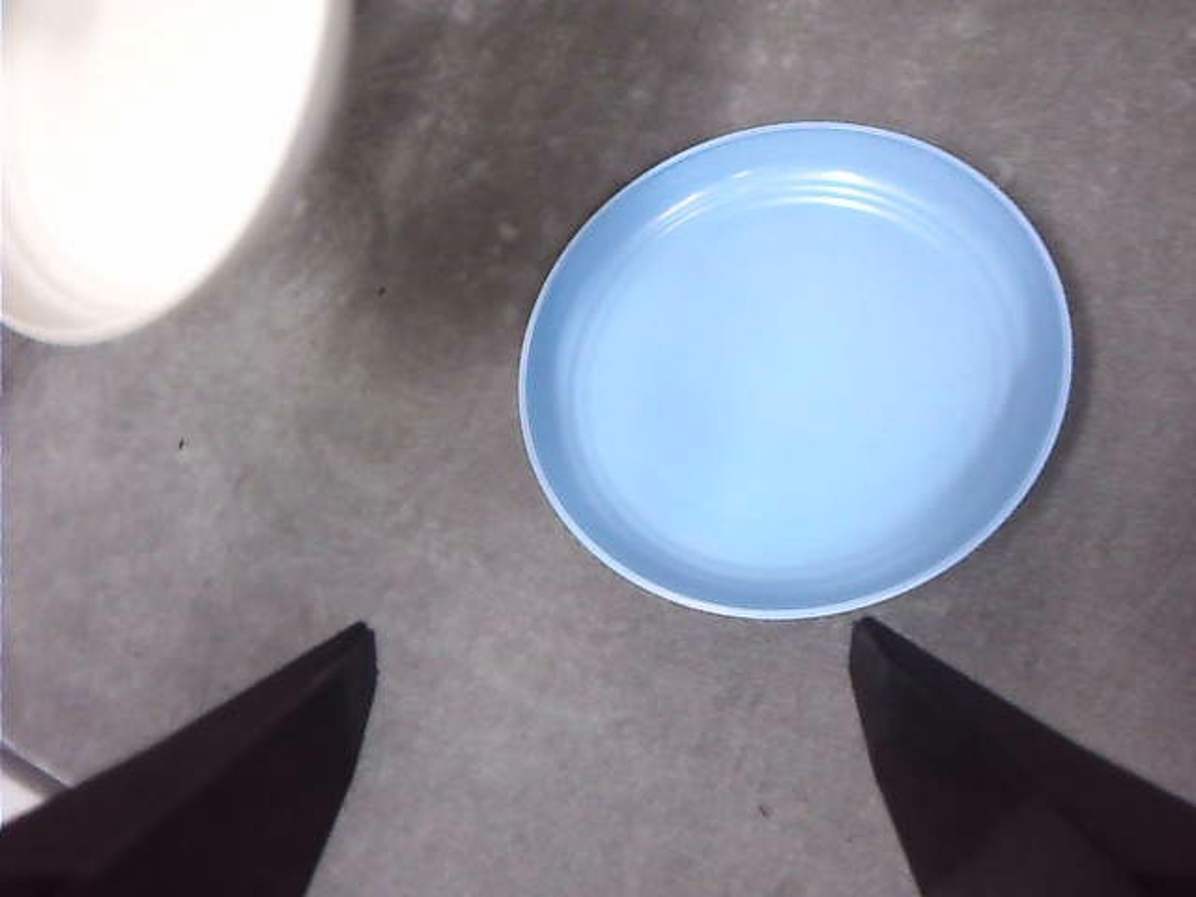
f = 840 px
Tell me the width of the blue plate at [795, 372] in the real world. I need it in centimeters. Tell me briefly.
The blue plate at [795, 372] is approximately 19.5 cm in width.
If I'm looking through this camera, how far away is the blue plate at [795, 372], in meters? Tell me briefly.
From the viewpoint of this photo, the blue plate at [795, 372] is 0.326 m away.
